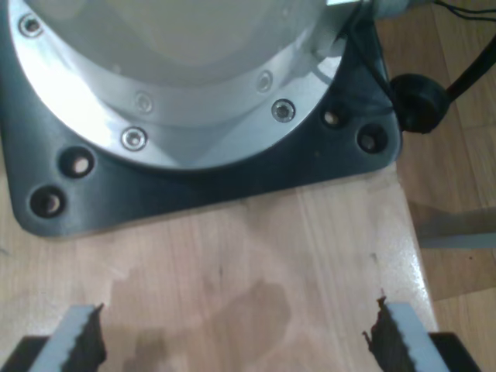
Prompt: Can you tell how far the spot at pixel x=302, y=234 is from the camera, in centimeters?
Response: 18.4 cm

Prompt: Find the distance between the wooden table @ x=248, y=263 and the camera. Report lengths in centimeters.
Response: 18.1 cm

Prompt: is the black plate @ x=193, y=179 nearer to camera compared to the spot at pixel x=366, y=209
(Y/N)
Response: Y

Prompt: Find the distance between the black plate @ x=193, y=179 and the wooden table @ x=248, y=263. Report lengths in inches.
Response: 1.6 in

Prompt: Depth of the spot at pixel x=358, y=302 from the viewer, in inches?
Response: 7.2 in

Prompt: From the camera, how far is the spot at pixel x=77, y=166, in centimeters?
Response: 17.8 cm

